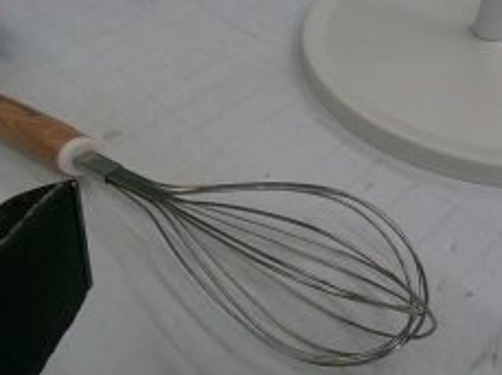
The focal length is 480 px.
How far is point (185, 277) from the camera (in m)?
0.181
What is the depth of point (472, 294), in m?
0.168
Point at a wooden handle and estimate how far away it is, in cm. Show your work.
Position in the image: (14, 121)
Edges: (2, 136), (18, 104)
Apparent size = sqrt((18 - 2)^2 + (136 - 104)^2) = 36 px
Real size ≈ 1.7 cm
Distance from the camera = focal length * real size / apparent size = 480 * 1.7 / 36 = 22.7 cm
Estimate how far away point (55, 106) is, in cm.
25.9
